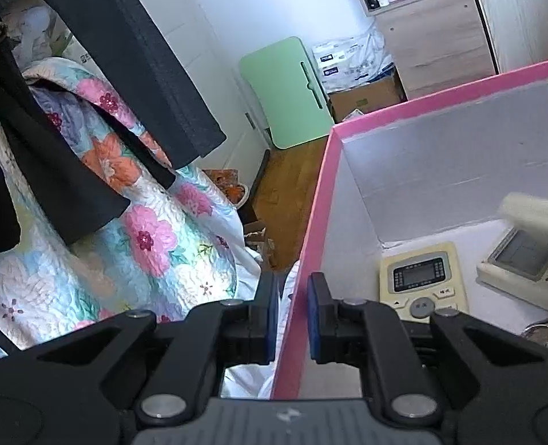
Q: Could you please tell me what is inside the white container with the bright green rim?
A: The rim is pink; a beige device with a display is among the items inside.
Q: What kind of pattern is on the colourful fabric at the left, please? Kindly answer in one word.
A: Floral
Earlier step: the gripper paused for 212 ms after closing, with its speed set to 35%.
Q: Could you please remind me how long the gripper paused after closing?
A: 212 ms
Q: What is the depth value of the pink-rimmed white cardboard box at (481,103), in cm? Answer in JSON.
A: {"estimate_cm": 23.4}
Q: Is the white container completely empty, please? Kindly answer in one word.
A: No
